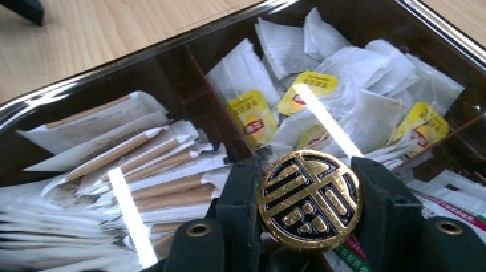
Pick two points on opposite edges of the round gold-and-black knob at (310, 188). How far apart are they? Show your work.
Actual size ≈ 2.9 cm
Opposite edges: (310, 150), (310, 248)
Size in the image = 248 - 150 = 98 px
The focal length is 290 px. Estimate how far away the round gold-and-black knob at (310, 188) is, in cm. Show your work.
Distance from the camera = focal length × actual size / size in the image = 290 × 2.9 / 98 = 8.6 cm
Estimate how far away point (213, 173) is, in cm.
14.5
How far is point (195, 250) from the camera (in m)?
0.060
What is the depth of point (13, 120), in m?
0.141
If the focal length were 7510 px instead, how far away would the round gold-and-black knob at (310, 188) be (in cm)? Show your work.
Distance from the camera = focal length × actual size / size in the image = 7510 × 2.9 / 98 = 222.2 cm
